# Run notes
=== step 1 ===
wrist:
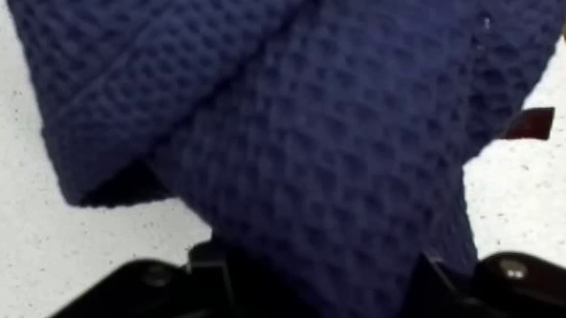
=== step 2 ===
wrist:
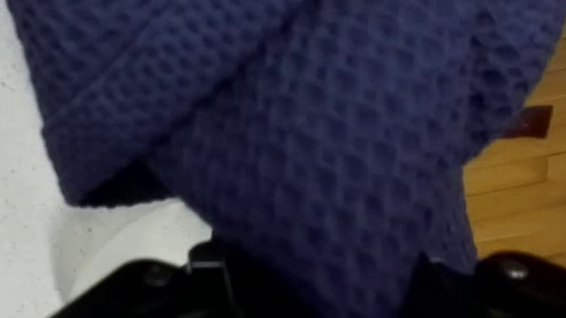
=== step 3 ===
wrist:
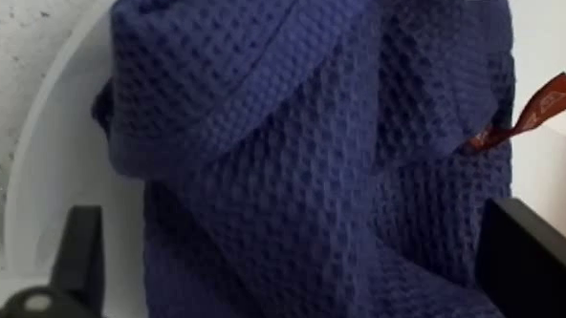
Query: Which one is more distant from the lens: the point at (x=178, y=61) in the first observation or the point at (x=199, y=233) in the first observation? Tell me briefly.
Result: The point at (x=199, y=233) in the first observation, by depth.
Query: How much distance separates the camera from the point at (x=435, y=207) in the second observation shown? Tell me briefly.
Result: Somewhere near 0.128 m.
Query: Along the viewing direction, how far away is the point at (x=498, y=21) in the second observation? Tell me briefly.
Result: Roughly 0.141 m from the viewpoint.
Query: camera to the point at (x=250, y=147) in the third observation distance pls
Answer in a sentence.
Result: It's roughly 0.184 m from the lens.
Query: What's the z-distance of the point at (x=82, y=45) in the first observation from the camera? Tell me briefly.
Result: 0.122 m or so.
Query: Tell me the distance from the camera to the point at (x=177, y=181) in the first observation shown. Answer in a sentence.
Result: It's about 0.133 m away.
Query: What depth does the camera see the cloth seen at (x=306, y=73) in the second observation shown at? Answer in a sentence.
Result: Its depth is about 0.120 m.
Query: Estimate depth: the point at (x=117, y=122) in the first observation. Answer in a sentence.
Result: That's 0.125 m.
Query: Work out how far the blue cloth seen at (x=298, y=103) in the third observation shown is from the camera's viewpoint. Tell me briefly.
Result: Approximately 0.186 m.
